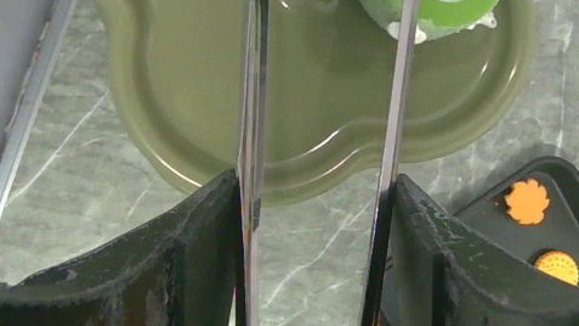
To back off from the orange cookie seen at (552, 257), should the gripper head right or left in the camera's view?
Left.
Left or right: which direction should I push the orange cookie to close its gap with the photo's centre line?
Left.
